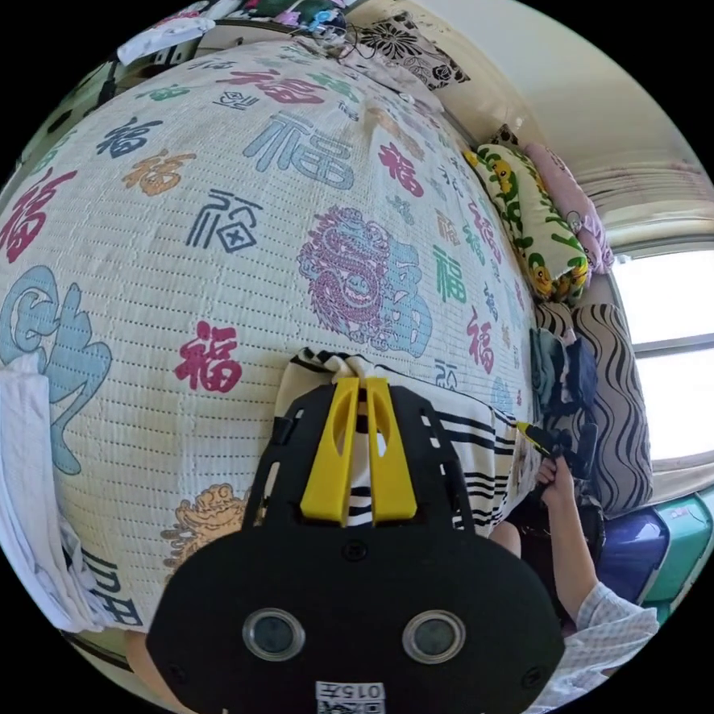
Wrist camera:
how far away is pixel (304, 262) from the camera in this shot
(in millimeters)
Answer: I'd estimate 186 mm.
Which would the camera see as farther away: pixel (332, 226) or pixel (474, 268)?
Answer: Pixel (474, 268) is deeper.
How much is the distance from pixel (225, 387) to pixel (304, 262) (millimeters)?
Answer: I get 121 mm.
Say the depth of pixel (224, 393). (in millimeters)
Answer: I'd say 137 mm.
